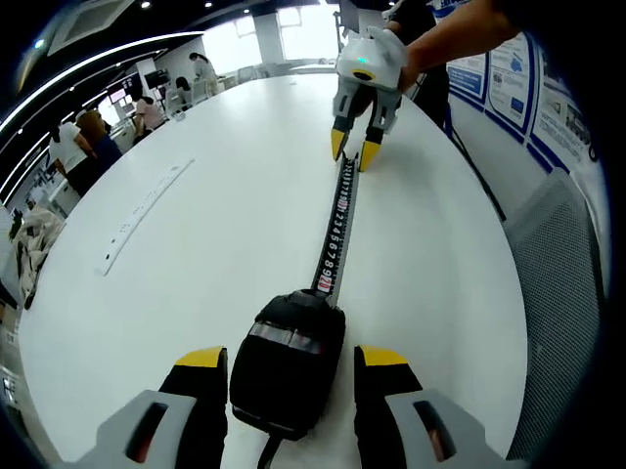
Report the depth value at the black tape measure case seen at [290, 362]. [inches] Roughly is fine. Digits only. 3
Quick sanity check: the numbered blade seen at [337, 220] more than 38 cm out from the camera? no
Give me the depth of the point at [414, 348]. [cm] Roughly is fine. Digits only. 14
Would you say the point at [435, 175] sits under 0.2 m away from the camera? no
